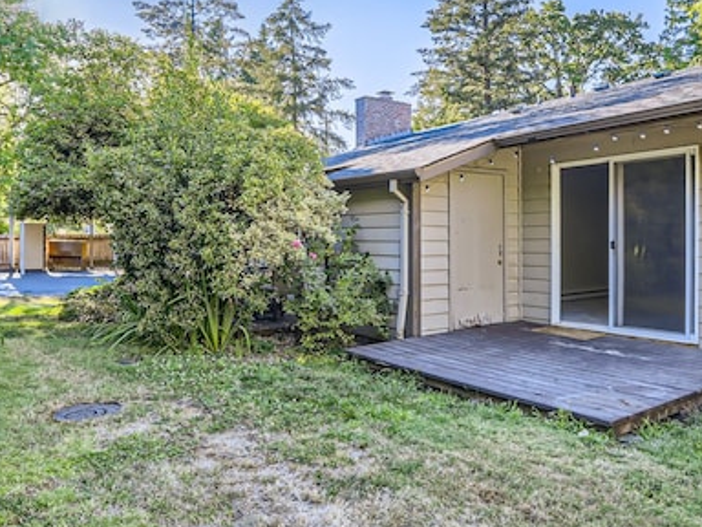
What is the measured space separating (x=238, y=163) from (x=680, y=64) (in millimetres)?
16772

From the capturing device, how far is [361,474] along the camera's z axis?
273 centimetres

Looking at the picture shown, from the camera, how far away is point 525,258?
21.2 feet

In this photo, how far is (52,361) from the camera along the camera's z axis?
17.1ft

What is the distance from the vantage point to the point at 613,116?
4586 mm

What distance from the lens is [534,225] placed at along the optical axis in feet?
20.8

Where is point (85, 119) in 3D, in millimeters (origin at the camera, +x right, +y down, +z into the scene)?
(-3790, -2088, 8098)

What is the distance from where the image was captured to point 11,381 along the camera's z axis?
4.48m

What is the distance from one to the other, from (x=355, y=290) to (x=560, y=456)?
320 cm

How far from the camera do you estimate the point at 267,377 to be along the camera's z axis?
4.50 m

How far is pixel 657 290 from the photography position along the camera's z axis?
527 cm

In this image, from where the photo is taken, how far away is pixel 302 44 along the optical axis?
2143 centimetres

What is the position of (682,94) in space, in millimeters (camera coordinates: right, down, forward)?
(2981, -1522, 4553)

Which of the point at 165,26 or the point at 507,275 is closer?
the point at 507,275

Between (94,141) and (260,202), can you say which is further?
(94,141)

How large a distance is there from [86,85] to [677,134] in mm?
8056

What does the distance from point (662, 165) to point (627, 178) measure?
14.8 inches

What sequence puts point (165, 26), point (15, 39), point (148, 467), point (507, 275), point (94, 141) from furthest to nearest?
point (165, 26) → point (15, 39) → point (94, 141) → point (507, 275) → point (148, 467)

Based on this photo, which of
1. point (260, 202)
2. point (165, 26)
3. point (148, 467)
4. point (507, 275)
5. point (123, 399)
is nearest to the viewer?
point (148, 467)

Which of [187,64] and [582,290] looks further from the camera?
[187,64]

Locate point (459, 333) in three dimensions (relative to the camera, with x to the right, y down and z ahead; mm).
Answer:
(1187, 747, 5831)

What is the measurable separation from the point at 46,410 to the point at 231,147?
2700 mm

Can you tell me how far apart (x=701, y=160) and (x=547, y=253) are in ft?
6.33
